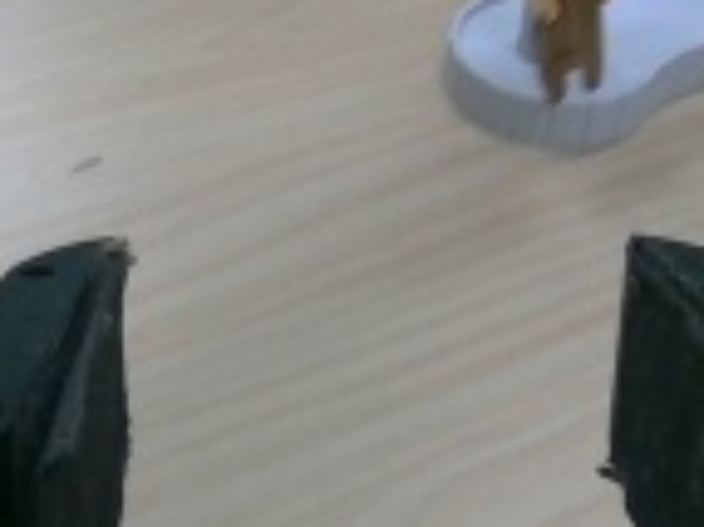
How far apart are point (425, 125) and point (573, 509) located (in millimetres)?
121

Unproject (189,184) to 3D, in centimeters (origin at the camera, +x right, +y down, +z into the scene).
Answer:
(-4.2, -2.0, 27.2)

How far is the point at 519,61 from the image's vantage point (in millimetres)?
295

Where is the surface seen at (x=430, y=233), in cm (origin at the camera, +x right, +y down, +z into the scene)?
(1.9, -0.7, 26.5)

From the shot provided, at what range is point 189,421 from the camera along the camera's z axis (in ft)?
0.727

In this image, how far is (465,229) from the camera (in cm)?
26.7

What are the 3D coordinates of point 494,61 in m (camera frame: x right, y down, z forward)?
(0.039, -0.056, 0.295)

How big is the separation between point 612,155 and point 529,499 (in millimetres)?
113

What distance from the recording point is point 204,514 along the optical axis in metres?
0.207

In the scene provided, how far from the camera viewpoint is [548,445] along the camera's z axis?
0.223m

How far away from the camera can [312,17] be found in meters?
0.329

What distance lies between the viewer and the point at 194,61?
31.1 centimetres

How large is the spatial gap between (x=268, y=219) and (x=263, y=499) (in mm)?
80

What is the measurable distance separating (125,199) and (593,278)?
11.6 centimetres

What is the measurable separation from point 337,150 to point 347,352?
0.069m

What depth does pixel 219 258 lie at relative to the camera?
254 millimetres

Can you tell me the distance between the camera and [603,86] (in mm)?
289
